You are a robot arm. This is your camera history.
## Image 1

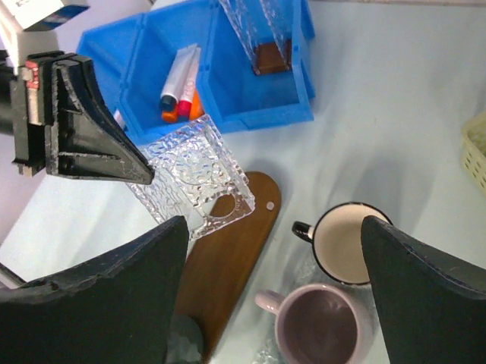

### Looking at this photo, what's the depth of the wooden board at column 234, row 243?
~0.469 m

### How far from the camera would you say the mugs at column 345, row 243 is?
~0.345 m

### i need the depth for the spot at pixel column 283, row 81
~0.578 m

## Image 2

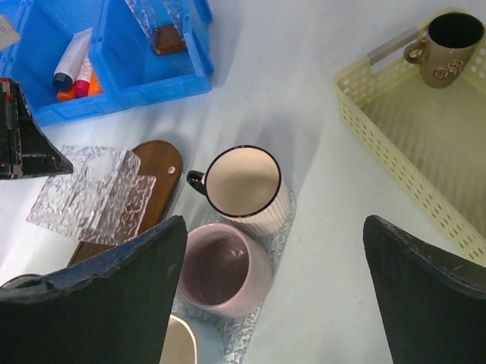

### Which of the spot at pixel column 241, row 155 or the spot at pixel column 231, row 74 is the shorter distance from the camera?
the spot at pixel column 241, row 155

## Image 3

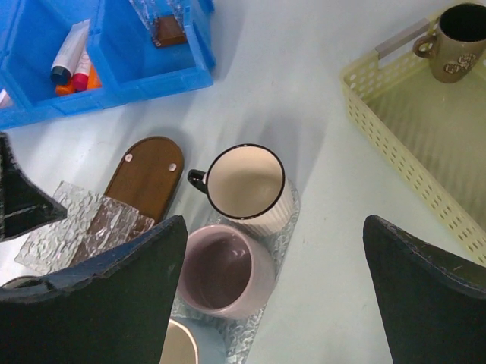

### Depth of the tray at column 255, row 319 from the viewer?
~0.390 m

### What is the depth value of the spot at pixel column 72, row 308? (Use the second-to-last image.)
~0.070 m

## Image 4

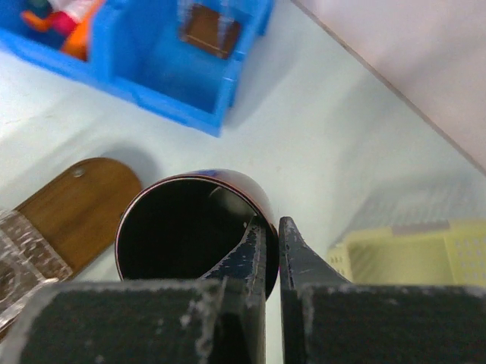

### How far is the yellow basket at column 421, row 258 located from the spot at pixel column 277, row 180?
~0.236 m

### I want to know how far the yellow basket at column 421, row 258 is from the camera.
~0.446 m

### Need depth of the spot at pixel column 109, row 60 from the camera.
~0.387 m

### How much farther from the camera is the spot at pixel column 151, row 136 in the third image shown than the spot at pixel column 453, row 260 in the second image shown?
0.457 m

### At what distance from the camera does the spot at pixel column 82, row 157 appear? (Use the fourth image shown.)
~0.434 m

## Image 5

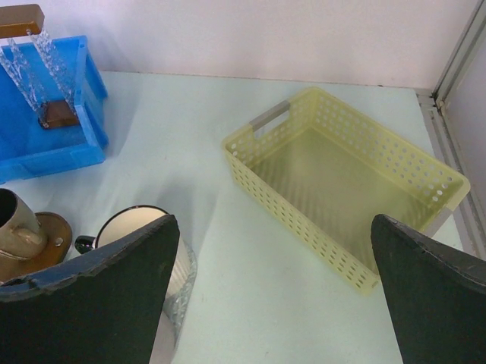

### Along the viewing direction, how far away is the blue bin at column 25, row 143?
~0.605 m

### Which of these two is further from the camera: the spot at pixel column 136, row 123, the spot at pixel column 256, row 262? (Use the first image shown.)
the spot at pixel column 136, row 123

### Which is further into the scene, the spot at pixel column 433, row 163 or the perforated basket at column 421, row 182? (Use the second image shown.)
the spot at pixel column 433, row 163

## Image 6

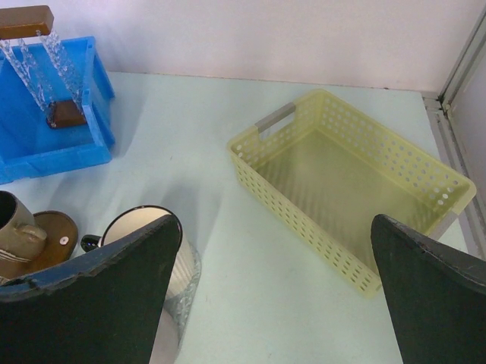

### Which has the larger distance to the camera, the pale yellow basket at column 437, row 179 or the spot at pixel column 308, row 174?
the spot at pixel column 308, row 174

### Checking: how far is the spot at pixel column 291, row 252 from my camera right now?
~0.454 m

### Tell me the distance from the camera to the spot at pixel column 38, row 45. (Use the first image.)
~0.274 m

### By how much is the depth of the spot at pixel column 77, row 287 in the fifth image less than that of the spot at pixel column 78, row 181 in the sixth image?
0.483 m

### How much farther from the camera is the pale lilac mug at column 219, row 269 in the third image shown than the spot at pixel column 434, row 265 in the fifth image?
0.322 m

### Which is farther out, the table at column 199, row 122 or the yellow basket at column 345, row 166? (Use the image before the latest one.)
the table

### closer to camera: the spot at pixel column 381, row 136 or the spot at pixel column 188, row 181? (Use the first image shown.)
the spot at pixel column 188, row 181

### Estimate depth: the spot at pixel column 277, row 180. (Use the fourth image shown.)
~0.455 m

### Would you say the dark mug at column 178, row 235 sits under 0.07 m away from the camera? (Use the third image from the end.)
no

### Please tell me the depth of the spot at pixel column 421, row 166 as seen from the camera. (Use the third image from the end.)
~0.488 m

